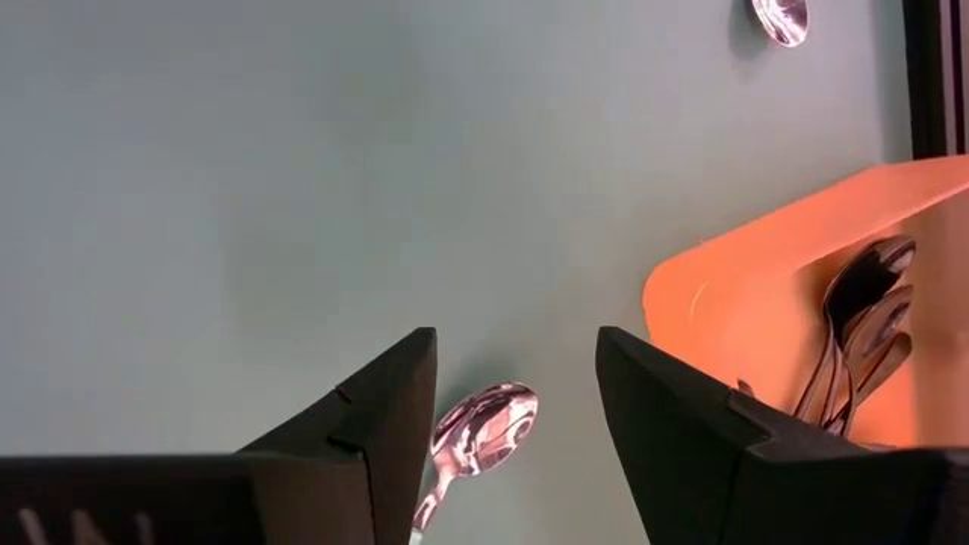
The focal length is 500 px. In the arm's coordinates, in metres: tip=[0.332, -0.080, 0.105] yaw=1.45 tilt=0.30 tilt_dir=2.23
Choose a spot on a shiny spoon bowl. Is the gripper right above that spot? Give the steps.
Shiny spoon bowl: at (482, 429)
Where the gripper would land: (453, 276)
Offset right in the image ≈ 0.011 m
Offset up in the image ≈ -0.067 m
Image right, in the arm's axes = (cos(yaw), sin(yaw)) = (cos(1.45), sin(1.45)) = (0.121, 0.993)
Image up, in the arm's axes = (-sin(yaw), cos(yaw)) = (-0.993, 0.121)
Move = offset right * image right + offset up * image up = 0.011 * (0.121, 0.993) + (-0.067) * (-0.993, 0.121) = (0.068, 0.003) m
New position = tip + move = (0.332, -0.080) + (0.068, 0.003) = (0.400, -0.077) m
Distance to move = sqrt(0.068^2 + 0.003^2) = 0.068 m
Lined up (within 0.02 m)? 0.068 >= 0.02, so no
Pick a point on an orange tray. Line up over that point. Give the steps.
Orange tray: at (698, 292)
Where the gripper would land: (453, 276)
Offset right in the image ≈ 0.092 m
Offset up in the image ≈ -0.003 m
Image right, in the arm's axes = (cos(yaw), sin(yaw)) = (cos(1.45), sin(1.45)) = (0.121, 0.993)
Image up, in the arm's axes = (-sin(yaw), cos(yaw)) = (-0.993, 0.121)
Move = offset right * image right + offset up * image up = 0.092 * (0.121, 0.993) + (-0.003) * (-0.993, 0.121) = (0.014, 0.091) m
New position = tip + move = (0.332, -0.080) + (0.014, 0.091) = (0.346, 0.011) m
Distance to move = sqrt(0.014^2 + 0.091^2) = 0.092 m
Already lined up (within 0.02 m)? 0.092 >= 0.02, so no
